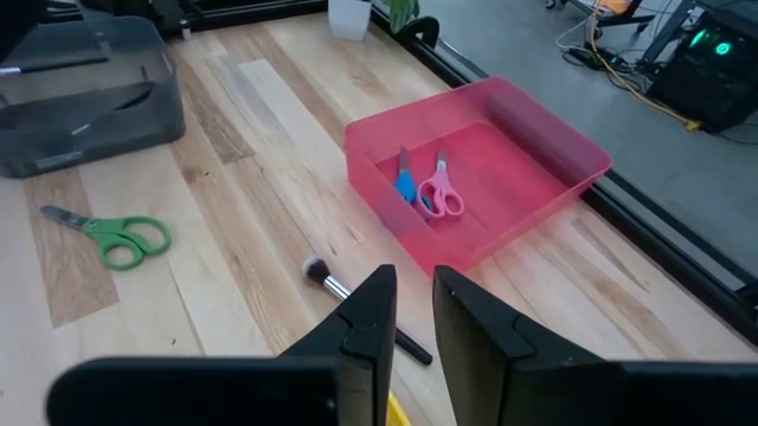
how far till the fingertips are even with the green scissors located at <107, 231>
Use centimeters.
The green scissors located at <107, 231> is 22.8 centimeters ahead.

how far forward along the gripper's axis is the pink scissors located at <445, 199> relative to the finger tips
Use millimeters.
Roughly 323 millimeters.

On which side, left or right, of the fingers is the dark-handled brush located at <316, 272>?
left

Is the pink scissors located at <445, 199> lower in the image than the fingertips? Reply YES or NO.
NO.

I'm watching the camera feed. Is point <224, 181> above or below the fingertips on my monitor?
In the picture, point <224, 181> is above the fingertips.

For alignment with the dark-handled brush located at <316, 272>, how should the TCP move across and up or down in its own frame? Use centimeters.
In the end effector's frame, pointing the fingers straight at the dark-handled brush located at <316, 272> calls for a shift of 6.7 centimeters to the left and 11.6 centimeters down.

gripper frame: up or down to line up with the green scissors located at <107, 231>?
In the gripper frame, pointing straight at the green scissors located at <107, 231> requires the gripper to move down.

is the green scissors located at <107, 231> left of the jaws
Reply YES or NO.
YES

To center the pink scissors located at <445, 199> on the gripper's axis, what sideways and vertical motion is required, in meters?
To line the gripper up with the pink scissors located at <445, 199> in its own frame, it should move 0.065 meters to the right and 0.082 meters down.

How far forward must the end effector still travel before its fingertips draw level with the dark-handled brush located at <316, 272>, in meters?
Around 0.213 meters to go.

